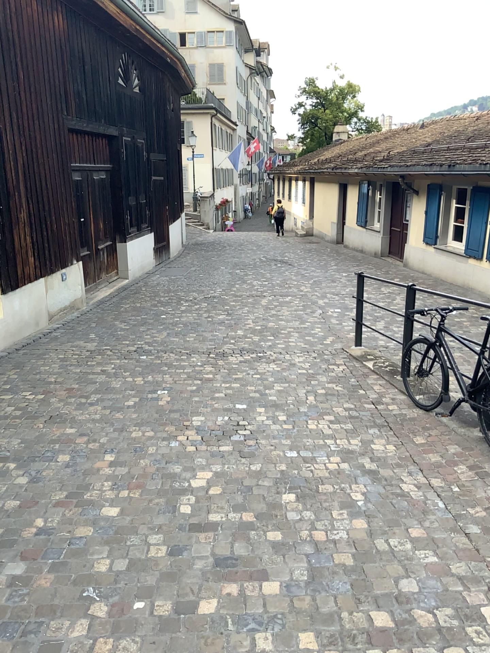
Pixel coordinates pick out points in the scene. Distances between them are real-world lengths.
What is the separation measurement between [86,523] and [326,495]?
140cm

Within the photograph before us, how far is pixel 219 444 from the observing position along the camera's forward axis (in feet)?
13.2

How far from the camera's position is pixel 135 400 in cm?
491

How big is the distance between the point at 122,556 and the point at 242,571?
23.9 inches

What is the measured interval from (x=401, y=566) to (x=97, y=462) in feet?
6.87

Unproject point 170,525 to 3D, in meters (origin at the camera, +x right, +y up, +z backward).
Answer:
(-0.40, -1.12, -2.96)

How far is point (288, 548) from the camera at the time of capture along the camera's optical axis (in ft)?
9.03

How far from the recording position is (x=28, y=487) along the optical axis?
3379mm

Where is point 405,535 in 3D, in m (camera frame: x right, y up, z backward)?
(0.85, -1.13, -2.85)

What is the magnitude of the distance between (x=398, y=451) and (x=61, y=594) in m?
2.43

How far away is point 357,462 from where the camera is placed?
3732mm

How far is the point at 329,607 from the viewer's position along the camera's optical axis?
2.32 metres

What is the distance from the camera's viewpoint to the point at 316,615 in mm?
2277

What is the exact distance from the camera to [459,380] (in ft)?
15.2

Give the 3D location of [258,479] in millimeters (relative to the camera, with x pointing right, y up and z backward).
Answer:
(88, -1026, -3482)

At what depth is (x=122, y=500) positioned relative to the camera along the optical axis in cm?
323
